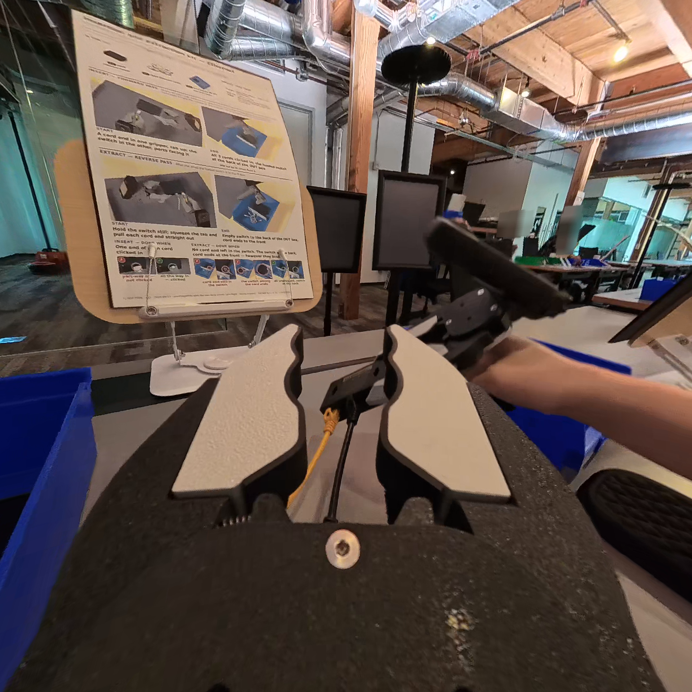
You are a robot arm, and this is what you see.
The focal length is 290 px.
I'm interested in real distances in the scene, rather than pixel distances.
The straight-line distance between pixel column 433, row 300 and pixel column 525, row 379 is 2.97 m.
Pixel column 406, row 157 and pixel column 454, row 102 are 4.36 m apart.
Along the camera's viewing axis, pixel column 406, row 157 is 1.91 m out.
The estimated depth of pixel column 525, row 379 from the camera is 0.23 m.
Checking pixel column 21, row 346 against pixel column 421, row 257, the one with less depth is pixel column 421, row 257.
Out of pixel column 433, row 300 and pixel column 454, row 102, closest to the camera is pixel column 433, row 300.
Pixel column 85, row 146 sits 0.36 m from the camera.
